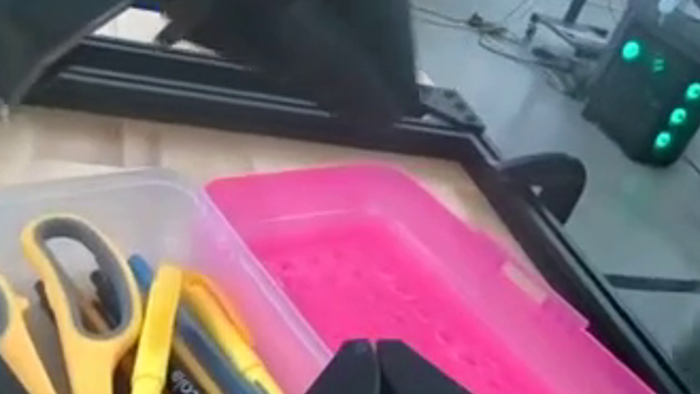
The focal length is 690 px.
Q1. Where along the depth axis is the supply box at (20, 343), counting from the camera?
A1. 22.5 centimetres

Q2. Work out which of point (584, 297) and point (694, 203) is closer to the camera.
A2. point (584, 297)

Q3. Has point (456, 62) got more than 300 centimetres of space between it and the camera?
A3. yes

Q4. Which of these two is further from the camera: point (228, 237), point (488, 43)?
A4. point (488, 43)

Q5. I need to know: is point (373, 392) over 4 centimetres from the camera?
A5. yes

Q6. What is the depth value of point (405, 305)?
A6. 34.7 centimetres

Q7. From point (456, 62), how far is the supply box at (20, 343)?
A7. 352.2 centimetres

